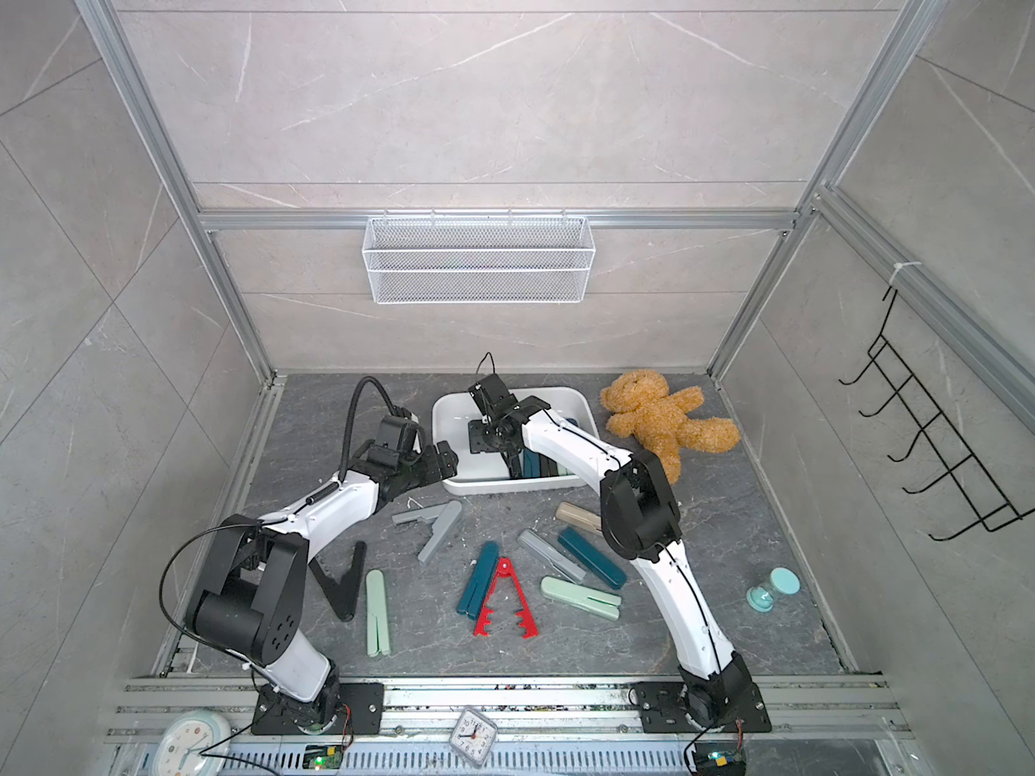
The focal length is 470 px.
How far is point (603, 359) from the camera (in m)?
1.253
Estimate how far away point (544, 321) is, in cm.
115.6
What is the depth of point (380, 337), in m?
1.180
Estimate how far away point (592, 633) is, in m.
0.827
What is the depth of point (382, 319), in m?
1.148
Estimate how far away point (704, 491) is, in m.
1.013
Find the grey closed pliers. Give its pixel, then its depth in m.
(568, 568), 0.865 m
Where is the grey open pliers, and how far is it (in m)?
(446, 515), 0.953 m
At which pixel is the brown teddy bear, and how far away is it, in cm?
(642, 405), 107.0 cm
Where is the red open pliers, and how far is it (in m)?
(504, 569), 0.875 m
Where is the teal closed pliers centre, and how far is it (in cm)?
(480, 584), 85.8 cm
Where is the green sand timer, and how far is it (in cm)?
(782, 580), 79.3 cm
